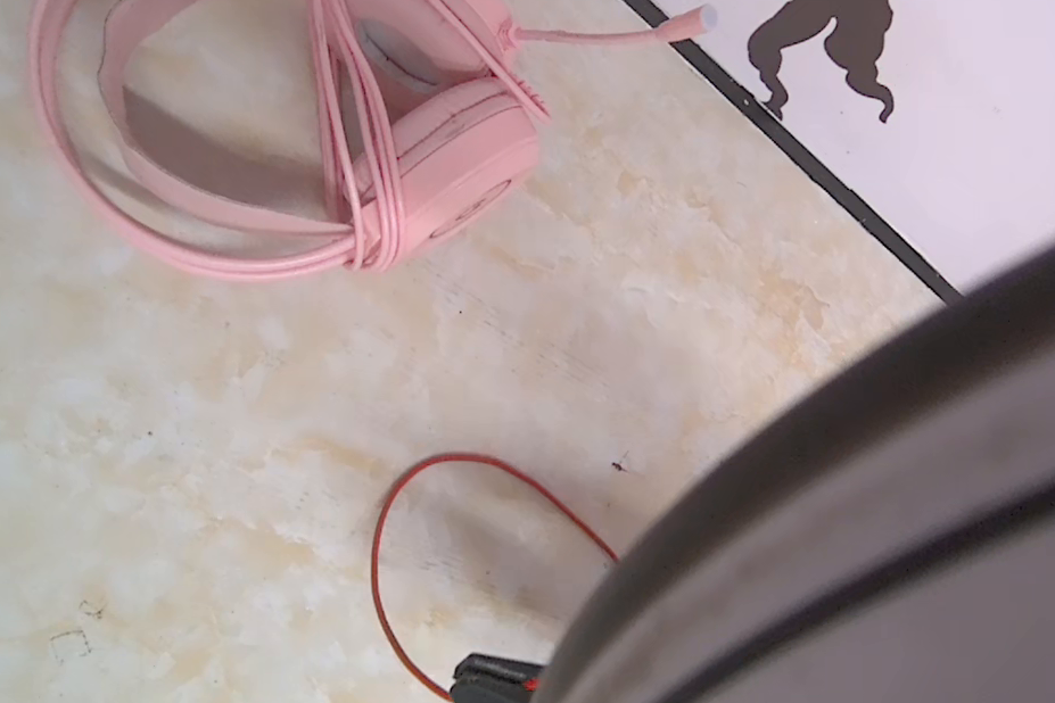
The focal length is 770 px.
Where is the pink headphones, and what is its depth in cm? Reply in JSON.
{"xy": [448, 115], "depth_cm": 34.9}
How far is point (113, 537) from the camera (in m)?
0.342
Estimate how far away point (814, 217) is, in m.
0.638
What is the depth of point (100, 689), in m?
0.333
